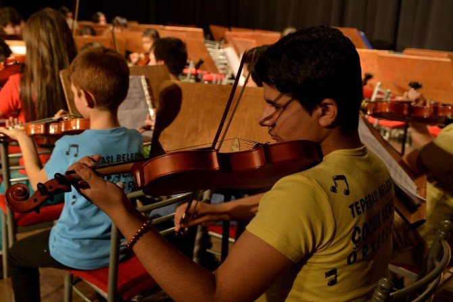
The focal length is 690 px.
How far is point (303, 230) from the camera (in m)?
1.115
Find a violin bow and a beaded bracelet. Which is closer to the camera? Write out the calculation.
Violin bow: pixel (222, 121), depth ≈ 141.0 cm
Beaded bracelet: pixel (139, 233), depth ≈ 119.2 cm
Comparison: 119.2 < 141.0
Answer: beaded bracelet
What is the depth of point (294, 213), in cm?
111.5
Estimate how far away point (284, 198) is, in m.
1.127
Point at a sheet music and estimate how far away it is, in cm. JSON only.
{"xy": [389, 163], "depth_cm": 165.7}
